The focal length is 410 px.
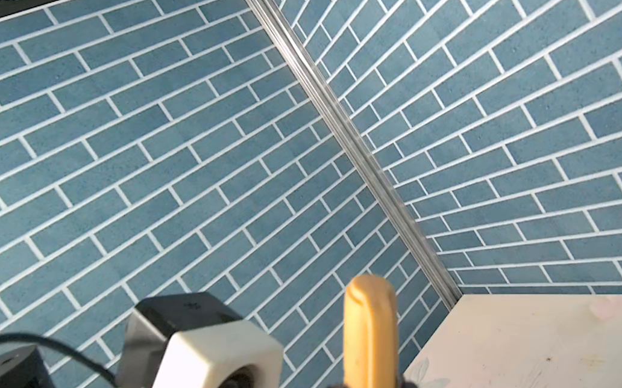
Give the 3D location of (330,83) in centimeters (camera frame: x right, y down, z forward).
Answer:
(4.5, -21.2, 82.4)

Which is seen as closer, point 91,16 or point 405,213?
point 91,16

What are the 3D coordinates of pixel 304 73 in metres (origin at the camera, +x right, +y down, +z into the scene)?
(-0.009, -0.232, 0.832)

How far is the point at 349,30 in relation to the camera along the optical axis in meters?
0.695

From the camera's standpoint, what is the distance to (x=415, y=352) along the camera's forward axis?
0.823m

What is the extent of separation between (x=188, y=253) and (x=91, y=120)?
249mm

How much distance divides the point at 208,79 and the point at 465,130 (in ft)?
1.539

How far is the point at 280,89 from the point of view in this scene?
2.698 ft

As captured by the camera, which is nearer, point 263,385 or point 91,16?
point 263,385

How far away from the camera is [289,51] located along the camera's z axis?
830 mm

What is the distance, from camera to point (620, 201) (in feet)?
1.540

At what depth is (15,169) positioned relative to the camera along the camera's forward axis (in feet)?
2.118

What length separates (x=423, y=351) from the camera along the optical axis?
2.488ft

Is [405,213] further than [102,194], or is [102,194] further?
[405,213]

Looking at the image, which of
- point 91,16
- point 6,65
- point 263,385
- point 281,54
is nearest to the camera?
point 263,385

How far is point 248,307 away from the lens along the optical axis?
2.378ft

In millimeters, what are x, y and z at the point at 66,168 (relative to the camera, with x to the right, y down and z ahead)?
(-360, -38, 667)

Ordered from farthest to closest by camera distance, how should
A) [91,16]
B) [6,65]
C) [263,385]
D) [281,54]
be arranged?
[281,54], [91,16], [6,65], [263,385]

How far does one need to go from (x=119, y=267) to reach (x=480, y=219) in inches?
23.17

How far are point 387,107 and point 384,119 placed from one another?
0.030 meters

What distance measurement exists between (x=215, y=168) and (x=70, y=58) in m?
0.271

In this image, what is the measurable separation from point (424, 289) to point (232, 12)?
66.2 centimetres

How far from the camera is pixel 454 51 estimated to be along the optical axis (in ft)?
1.794
